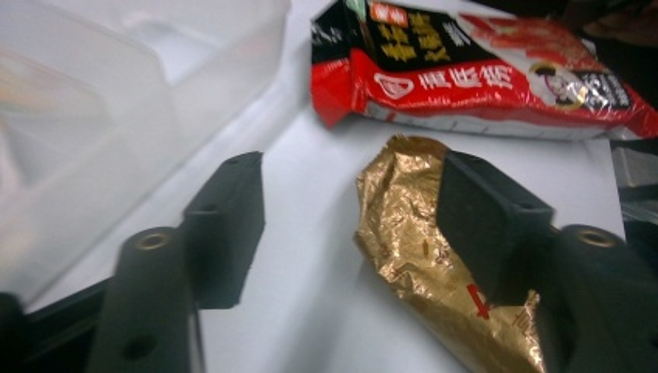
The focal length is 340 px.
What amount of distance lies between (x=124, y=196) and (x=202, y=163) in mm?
45

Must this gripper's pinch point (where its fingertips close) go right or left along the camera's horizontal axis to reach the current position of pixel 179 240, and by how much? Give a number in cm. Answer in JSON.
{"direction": "left", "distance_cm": 4.2}

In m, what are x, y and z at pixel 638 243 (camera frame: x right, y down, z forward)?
(0.180, 0.033, 0.195)

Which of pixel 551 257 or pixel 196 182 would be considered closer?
pixel 551 257

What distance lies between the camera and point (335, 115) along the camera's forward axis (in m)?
0.203

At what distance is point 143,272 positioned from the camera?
6.4cm

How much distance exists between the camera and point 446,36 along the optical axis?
0.259 m

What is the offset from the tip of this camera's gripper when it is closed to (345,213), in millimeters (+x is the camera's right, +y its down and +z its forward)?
(-1, 7, 67)

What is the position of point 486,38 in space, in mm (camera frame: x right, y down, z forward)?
(120, -113, 255)

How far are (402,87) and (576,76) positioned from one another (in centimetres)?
12.0

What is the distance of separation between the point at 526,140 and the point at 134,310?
10.13 inches

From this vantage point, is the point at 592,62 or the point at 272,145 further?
the point at 592,62

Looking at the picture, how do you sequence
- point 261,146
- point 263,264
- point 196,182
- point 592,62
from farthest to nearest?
point 592,62
point 261,146
point 196,182
point 263,264

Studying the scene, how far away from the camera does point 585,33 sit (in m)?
0.334

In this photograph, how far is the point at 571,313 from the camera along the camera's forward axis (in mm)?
62

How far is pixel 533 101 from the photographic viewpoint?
209 millimetres

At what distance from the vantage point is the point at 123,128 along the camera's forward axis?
12.8 cm

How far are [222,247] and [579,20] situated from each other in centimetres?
30.7

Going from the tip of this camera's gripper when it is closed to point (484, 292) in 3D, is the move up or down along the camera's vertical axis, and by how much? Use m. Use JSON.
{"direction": "down", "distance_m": 0.019}

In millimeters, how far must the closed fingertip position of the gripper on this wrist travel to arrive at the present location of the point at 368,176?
42

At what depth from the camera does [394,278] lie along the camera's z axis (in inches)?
5.38

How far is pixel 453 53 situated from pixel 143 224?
226 millimetres

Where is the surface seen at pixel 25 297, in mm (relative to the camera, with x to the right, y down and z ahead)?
(-115, 42, 127)

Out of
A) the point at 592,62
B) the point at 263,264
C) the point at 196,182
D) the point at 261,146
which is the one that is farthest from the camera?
the point at 592,62

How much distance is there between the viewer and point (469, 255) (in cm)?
8.9

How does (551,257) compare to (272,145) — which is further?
(272,145)

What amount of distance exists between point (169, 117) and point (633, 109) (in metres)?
0.273
